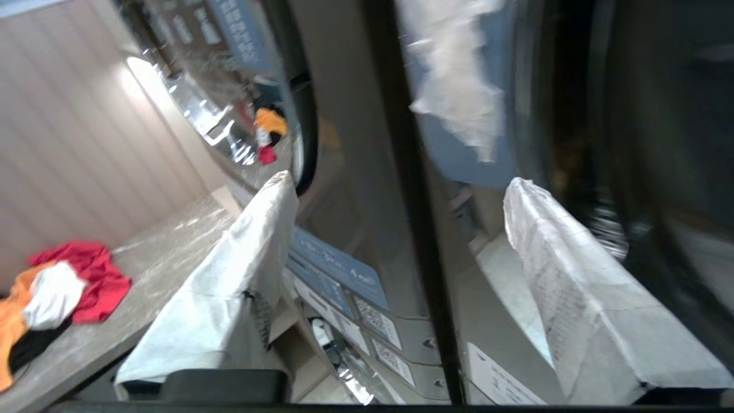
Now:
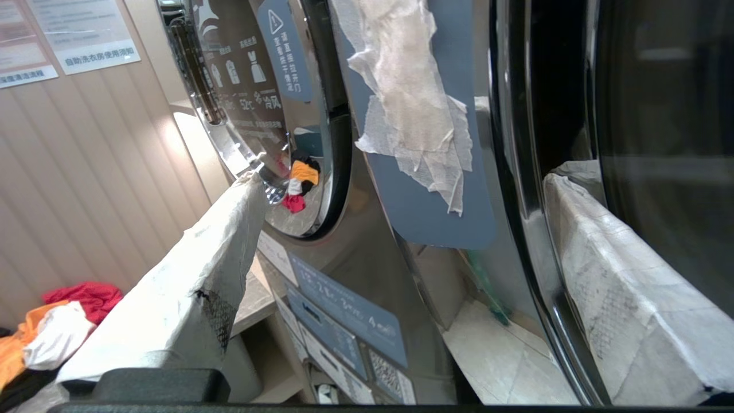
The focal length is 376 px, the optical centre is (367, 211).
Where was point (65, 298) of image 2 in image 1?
[51, 259]
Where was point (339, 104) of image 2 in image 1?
[301, 73]
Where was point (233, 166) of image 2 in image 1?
[202, 124]
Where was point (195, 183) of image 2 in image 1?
[162, 130]
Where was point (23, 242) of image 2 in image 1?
out of view
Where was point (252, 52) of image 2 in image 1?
[200, 9]
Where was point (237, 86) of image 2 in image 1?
[190, 45]
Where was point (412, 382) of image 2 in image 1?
[394, 322]
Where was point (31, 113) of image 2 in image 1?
out of view
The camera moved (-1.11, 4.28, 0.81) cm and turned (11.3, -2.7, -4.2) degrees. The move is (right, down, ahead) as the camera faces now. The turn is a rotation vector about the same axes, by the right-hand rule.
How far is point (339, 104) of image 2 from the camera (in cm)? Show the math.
Same point in image 1: (301, 73)
Lens distortion: small
Corrected for the turn = (301, 73) rotated by (-11.3, 2.7, 4.2) degrees = (329, 149)
Disparity in y = 149 - 104 = 45 px
Pixels from centre = 149 - 211 = -62 px
Depth = (focal length * move down - pixels from centre * move ahead) / disparity = (376 * 4.28 - (-62) * 0.81) / 45 = (1609.28 - (-50.22)) / 45 = 1659.5 / 45 = 36.9 cm
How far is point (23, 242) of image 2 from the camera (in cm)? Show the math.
Same point in image 1: out of view, so can't triangulate
Estimated depth ~ 123.6 cm
